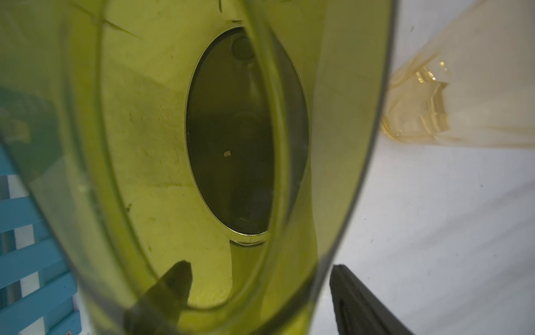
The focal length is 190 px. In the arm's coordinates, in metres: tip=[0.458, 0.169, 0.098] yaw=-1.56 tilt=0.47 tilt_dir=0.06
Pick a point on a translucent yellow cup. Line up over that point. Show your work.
Translucent yellow cup: at (188, 119)
Going straight down, the gripper lands at: (265, 228)
Gap right in the picture ≈ -0.073 m
Gap up in the picture ≈ 0.093 m
Picture right, in the arm's axes = (cos(yaw), sin(yaw)) = (cos(-1.56), sin(-1.56)) = (0.011, -1.000)
Picture up, in the arm's axes = (-sin(yaw), cos(yaw)) = (1.000, 0.011)
Move = gap right × picture right + gap up × picture up = -0.073 × (0.011, -1.000) + 0.093 × (1.000, 0.011) = (0.092, 0.074) m
Target = tip + move = (0.458, 0.169) + (0.092, 0.074) = (0.550, 0.243) m
Distance to move = √(0.092² + 0.074²) = 0.118 m
Already lined up (within 0.02 m)? 0.118 ≥ 0.02, so no
